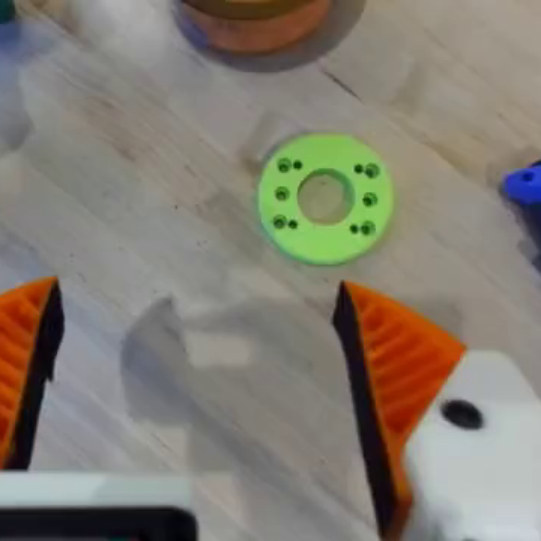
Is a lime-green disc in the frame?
yes
